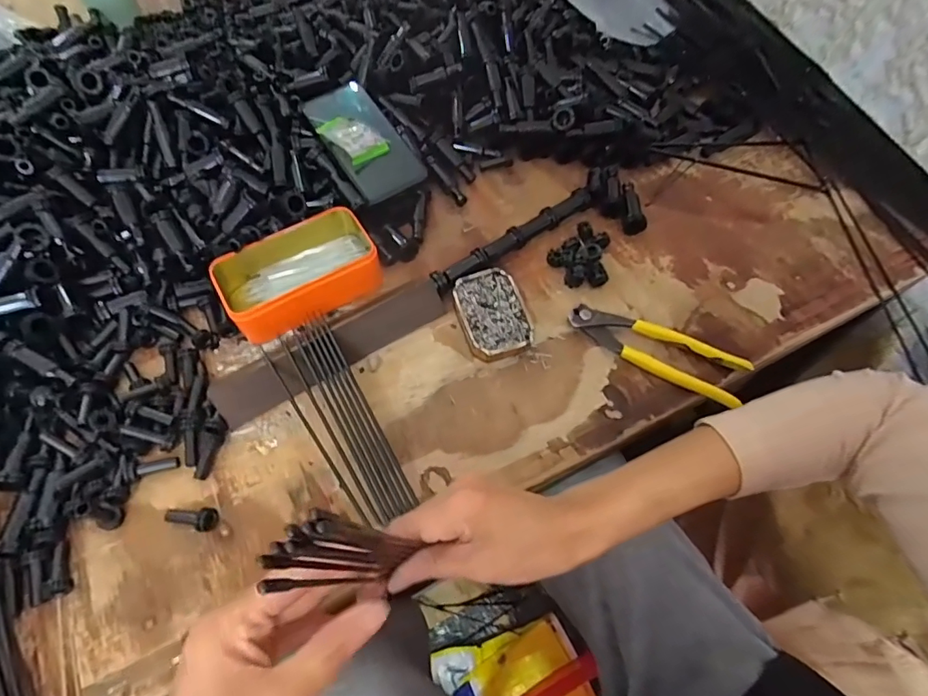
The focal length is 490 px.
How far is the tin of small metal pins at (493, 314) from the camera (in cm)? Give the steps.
Edges: (475, 273), (508, 356)
Physical span parallel to the image plane ≈ 8.6 cm
Apparent span = √((508 - 475)² + (356 - 273)²) = 89 px
Distance from the camera = focal length × physical span / apparent span = 490 × 8.6 / 89 = 47.3 cm
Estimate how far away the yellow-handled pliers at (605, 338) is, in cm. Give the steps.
Edges: (573, 327), (737, 398)
Physical span parallel to the image plane ≈ 16.5 cm
Apparent span = √((737 - 573)² + (398 - 327)²) = 179 px
Distance from the camera = focal length × physical span / apparent span = 490 × 16.5 / 179 = 45.2 cm
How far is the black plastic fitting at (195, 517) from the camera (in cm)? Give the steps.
Edges: (164, 520), (219, 516)
Physical span parallel to the image plane ≈ 4.4 cm
Apparent span = √((219 - 164)² + (520 - 516)²) = 55 px
Distance from the camera = focal length × physical span / apparent span = 490 × 4.4 / 55 = 39.2 cm
